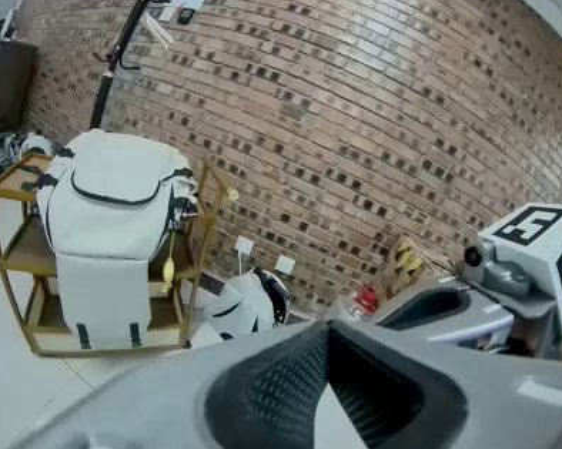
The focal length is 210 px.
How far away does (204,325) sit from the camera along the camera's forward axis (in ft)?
3.50

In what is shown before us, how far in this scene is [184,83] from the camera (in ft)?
3.33

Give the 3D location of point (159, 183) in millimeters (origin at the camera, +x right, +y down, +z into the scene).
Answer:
(-334, -109, 567)

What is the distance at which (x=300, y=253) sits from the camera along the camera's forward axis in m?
1.11

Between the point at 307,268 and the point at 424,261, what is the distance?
0.60m

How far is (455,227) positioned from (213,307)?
127.6 cm

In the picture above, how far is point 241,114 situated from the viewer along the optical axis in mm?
990

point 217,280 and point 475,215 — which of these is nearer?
point 475,215

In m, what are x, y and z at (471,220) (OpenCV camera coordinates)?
(0.967, -0.017, 0.840)

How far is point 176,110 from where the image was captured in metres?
1.07

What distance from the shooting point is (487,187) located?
2.536 feet

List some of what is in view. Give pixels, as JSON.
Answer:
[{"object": "white bag", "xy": [114, 191]}]

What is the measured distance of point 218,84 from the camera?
3.195ft

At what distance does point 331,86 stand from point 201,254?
88.0 cm

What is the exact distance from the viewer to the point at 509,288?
0.301ft

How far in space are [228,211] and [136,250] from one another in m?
0.66

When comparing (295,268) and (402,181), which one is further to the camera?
(295,268)

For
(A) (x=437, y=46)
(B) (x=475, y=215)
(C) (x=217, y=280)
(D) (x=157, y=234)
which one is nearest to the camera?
(D) (x=157, y=234)
